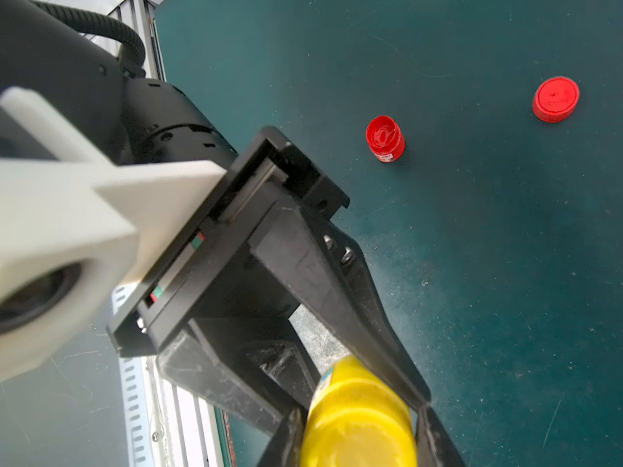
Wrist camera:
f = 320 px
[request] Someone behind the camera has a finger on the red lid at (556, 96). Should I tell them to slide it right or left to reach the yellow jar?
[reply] left
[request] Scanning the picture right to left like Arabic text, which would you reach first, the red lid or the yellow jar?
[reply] the red lid
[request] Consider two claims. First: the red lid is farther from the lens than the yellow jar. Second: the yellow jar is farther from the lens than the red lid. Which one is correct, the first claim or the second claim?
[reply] the first claim
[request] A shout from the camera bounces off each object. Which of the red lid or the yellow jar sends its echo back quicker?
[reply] the yellow jar
